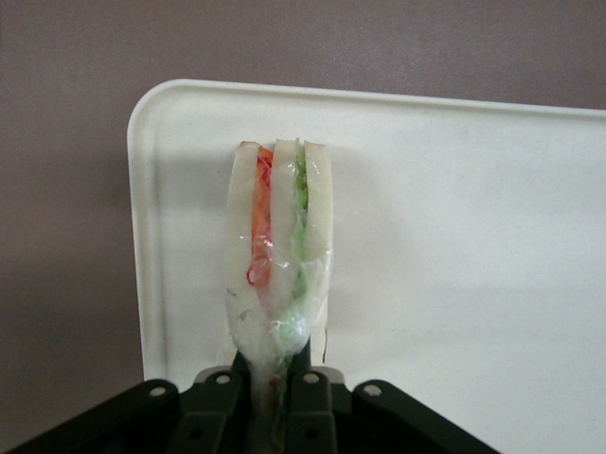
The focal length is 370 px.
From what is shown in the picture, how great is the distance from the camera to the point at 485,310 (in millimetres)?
230

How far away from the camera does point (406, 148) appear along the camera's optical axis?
0.669 ft

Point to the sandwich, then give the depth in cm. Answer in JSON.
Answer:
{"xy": [277, 256], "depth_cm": 13.9}

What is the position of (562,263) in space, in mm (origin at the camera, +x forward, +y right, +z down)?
(219, 155, 19)

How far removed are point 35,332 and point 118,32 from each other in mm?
201

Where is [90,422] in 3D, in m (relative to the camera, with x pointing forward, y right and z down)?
(0.095, -0.056, 0.050)

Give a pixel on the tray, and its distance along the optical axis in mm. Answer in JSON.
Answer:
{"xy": [454, 237], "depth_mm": 217}

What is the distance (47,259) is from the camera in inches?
9.15

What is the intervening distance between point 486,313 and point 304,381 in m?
0.162

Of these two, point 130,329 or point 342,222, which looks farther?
point 130,329

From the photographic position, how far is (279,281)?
135 millimetres

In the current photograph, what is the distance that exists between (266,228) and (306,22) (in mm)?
118

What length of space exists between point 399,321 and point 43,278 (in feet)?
0.757

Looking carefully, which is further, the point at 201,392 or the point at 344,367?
the point at 344,367

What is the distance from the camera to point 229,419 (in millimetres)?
95

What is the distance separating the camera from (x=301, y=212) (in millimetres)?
147

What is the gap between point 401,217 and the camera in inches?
8.43

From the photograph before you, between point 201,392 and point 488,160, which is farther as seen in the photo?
point 488,160

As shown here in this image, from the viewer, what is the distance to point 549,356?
9.36 inches
